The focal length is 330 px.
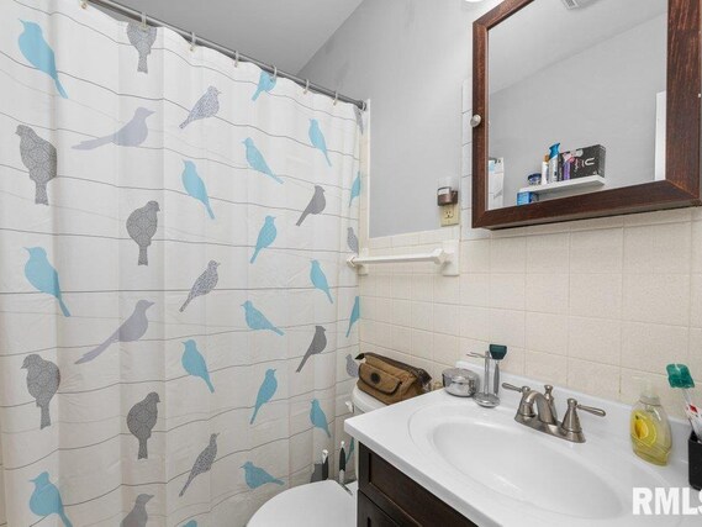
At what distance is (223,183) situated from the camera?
1.24 metres

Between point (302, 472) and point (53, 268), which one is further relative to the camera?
point (302, 472)

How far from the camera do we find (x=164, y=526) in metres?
1.13

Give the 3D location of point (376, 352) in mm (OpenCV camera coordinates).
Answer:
(117, 399, 1476)

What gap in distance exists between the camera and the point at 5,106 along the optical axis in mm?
888

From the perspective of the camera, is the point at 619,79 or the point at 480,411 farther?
the point at 480,411

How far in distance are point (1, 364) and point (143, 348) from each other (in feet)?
1.05

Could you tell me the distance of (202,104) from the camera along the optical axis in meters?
1.19

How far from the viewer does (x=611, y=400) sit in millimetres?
769

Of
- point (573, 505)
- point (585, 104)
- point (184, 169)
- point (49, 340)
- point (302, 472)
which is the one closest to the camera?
point (573, 505)

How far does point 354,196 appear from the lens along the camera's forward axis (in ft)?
5.17

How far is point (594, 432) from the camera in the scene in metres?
0.78

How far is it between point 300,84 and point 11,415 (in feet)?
4.81

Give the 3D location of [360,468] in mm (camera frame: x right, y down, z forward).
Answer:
(25, 508, 815)

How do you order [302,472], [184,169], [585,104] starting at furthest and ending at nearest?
[302,472] → [184,169] → [585,104]

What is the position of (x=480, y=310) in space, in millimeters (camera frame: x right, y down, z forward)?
(417, 151, 1051)

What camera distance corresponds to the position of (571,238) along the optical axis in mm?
839

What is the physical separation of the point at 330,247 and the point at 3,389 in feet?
3.64

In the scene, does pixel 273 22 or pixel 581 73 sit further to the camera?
pixel 273 22

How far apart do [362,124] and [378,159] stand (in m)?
0.22

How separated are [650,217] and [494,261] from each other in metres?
0.38

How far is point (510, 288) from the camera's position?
0.97m

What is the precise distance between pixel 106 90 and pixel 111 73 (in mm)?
60
